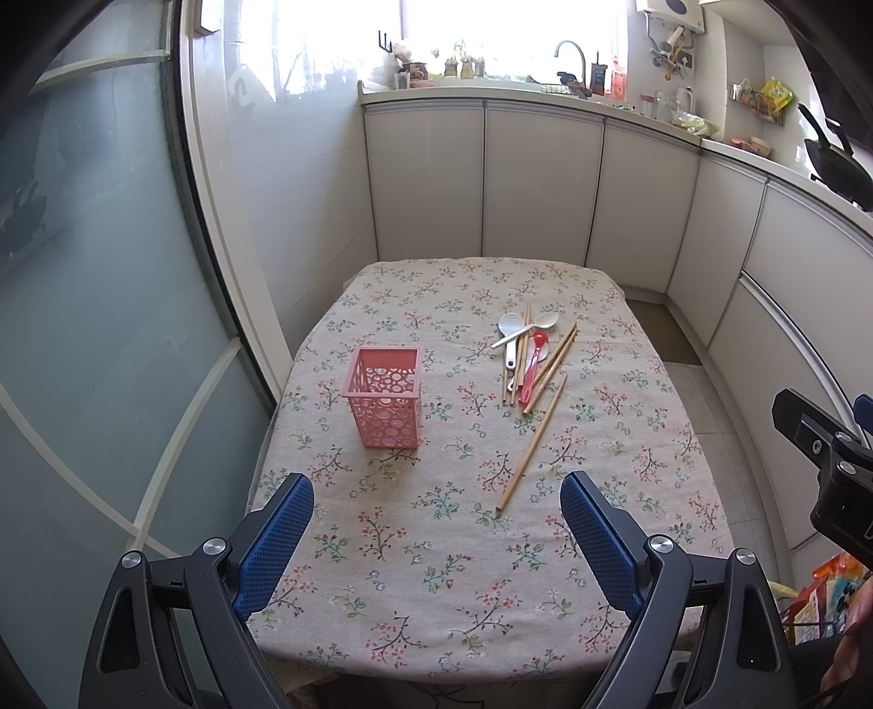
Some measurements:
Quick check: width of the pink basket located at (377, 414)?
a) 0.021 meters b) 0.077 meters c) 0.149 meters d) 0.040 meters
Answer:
b
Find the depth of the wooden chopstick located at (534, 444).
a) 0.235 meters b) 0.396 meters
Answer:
b
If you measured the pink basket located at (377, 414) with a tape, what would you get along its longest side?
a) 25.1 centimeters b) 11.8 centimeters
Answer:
b
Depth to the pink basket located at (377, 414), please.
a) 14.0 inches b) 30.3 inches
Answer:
a
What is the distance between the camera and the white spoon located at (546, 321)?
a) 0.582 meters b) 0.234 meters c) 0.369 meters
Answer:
a
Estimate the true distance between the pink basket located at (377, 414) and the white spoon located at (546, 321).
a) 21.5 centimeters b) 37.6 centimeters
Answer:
b
